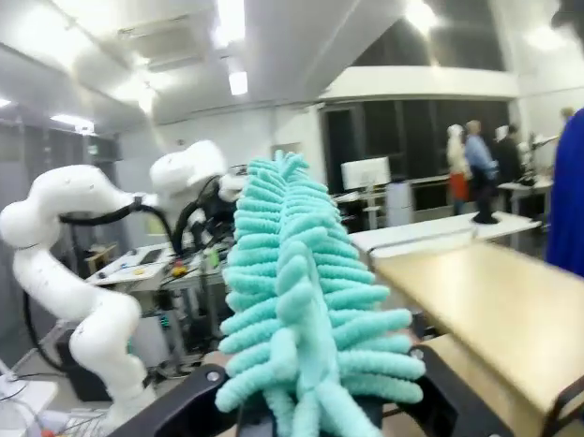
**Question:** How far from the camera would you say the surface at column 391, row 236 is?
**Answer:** approximately 78 inches

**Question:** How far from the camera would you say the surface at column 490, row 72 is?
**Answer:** approximately 225 inches

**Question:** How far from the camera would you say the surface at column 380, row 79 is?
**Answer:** approximately 232 inches

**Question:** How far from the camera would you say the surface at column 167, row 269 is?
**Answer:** approximately 92 inches

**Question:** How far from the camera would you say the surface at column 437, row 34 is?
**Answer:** approximately 211 inches

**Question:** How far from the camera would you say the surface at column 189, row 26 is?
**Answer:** approximately 99 inches

